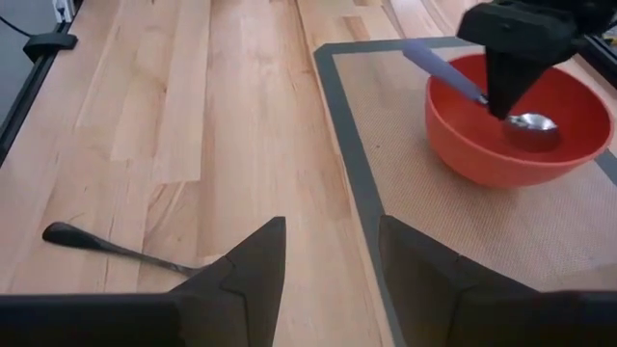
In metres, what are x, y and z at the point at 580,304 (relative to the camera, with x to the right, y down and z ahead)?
(0.033, 0.015, 0.037)

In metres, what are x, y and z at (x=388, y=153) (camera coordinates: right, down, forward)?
(0.087, -0.024, 0.333)

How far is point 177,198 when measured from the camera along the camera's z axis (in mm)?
295

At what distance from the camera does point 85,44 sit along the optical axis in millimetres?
427

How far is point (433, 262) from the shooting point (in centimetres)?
7.1

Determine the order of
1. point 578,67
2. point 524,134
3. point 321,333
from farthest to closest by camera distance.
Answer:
point 578,67
point 524,134
point 321,333

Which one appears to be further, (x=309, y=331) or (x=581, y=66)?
(x=581, y=66)

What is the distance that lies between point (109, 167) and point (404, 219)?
293 millimetres

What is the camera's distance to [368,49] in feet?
1.439

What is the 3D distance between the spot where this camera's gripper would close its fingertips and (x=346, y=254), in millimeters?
168

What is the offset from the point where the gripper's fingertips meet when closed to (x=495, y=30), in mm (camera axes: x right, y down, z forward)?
(103, -106, 77)

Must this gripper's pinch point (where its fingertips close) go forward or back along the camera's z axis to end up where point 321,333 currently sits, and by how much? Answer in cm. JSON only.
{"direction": "forward", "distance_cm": 12.4}

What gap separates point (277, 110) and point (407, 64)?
195 mm

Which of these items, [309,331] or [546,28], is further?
[309,331]

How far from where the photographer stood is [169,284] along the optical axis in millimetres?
250

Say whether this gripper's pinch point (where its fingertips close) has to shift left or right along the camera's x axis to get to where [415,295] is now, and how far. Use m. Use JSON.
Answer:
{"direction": "right", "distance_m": 0.017}

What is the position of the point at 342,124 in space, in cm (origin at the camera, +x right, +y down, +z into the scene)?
(4.1, -5.8, 35.5)

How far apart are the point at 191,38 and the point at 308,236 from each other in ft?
1.119

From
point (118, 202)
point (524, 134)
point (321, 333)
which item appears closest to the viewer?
point (321, 333)

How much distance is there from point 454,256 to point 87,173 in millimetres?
344

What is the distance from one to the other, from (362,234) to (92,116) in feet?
1.061

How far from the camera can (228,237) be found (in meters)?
0.274

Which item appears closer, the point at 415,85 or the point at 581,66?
the point at 415,85

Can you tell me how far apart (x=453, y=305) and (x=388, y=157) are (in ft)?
0.908

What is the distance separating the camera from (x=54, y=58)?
409 mm

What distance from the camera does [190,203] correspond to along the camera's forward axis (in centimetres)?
29.2

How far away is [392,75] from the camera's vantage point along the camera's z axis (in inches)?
16.02
